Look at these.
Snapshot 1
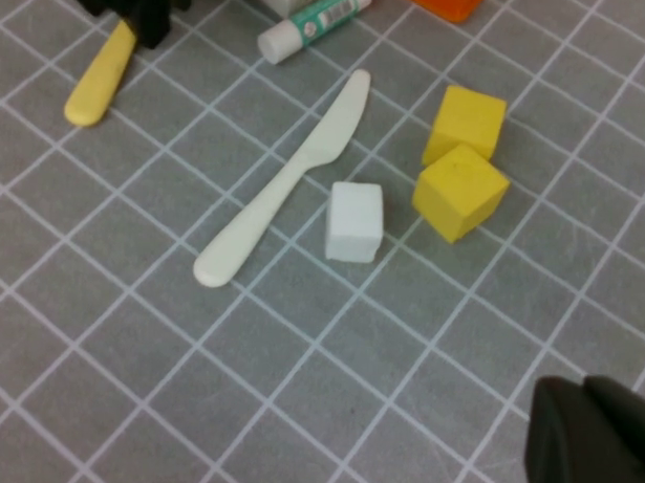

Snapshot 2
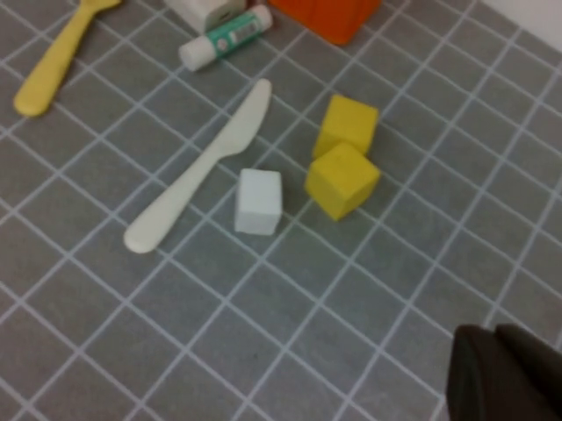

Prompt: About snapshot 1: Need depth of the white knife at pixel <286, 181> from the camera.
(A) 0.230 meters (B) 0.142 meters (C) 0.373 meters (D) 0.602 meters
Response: (C) 0.373 meters

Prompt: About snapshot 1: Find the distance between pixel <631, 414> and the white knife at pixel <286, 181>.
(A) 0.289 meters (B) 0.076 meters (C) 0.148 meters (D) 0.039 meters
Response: (A) 0.289 meters

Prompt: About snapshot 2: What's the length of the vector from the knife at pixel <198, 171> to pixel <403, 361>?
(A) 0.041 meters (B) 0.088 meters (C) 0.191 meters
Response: (C) 0.191 meters

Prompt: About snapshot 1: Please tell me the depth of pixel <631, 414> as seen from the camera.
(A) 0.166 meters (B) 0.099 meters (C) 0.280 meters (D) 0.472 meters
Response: (B) 0.099 meters

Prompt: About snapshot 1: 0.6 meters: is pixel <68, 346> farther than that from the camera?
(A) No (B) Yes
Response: (A) No

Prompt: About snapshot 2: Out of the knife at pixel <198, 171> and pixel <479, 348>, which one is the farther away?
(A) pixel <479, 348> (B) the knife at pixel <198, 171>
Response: (B) the knife at pixel <198, 171>

